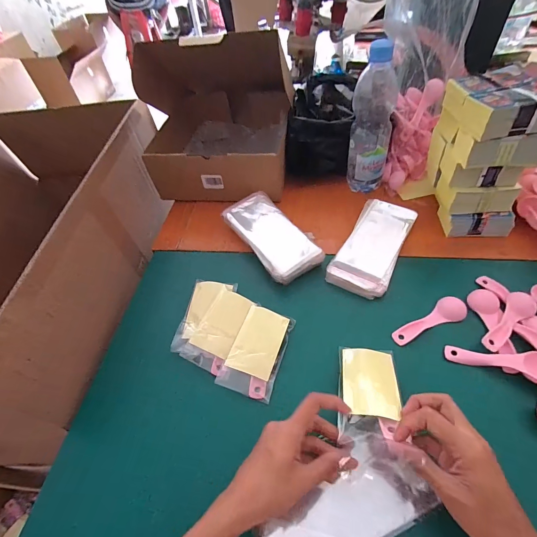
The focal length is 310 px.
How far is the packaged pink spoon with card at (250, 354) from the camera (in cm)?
41.3
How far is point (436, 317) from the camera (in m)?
0.41
